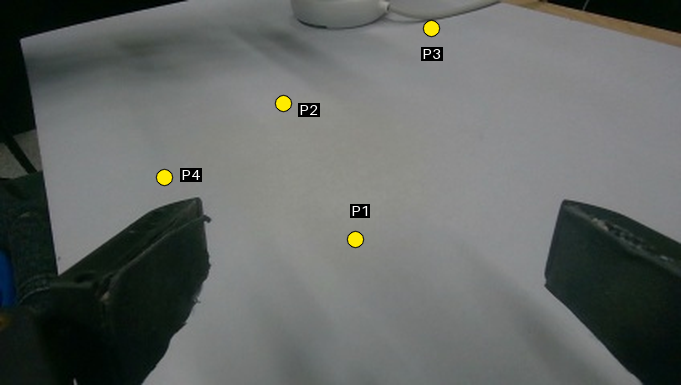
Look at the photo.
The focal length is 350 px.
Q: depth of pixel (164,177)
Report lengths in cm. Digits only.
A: 22.8
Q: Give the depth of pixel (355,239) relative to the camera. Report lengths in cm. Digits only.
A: 18.4
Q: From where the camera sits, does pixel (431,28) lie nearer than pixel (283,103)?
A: no
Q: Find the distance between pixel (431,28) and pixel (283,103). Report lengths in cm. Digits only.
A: 20.7
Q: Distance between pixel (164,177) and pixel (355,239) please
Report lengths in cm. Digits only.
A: 13.5
